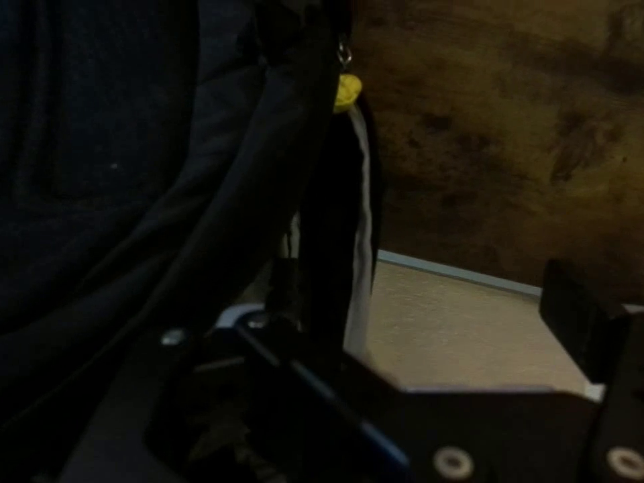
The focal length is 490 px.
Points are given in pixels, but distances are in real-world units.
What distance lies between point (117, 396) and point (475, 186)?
1.126ft

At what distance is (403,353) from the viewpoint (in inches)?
13.70

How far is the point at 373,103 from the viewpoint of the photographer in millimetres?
375

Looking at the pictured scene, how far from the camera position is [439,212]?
0.400 m

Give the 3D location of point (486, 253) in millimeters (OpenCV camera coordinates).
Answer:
(137, 10, 408)

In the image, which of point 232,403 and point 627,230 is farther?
point 627,230

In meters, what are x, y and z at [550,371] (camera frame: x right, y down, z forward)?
(0.165, 0.094, 0.351)

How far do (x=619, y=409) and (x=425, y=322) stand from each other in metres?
0.304

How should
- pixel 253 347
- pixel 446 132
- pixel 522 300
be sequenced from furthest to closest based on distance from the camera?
pixel 522 300 > pixel 446 132 > pixel 253 347

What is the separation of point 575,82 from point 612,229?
0.396 ft

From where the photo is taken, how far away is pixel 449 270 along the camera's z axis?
1.381ft

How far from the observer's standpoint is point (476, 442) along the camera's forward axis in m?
0.074

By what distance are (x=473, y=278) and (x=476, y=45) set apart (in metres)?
0.186

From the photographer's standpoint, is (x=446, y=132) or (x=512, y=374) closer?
(x=512, y=374)

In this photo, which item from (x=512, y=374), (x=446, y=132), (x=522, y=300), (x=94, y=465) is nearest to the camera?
(x=94, y=465)

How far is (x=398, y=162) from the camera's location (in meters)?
0.389

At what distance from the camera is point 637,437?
0.073 m

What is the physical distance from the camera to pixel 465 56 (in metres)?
0.352

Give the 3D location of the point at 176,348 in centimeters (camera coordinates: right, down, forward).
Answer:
(-3.1, 2.3, 10.6)

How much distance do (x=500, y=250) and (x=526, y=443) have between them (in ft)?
1.126

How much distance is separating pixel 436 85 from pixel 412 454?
13.20 inches

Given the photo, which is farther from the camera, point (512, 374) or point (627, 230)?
point (627, 230)

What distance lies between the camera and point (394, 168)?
1.285 ft
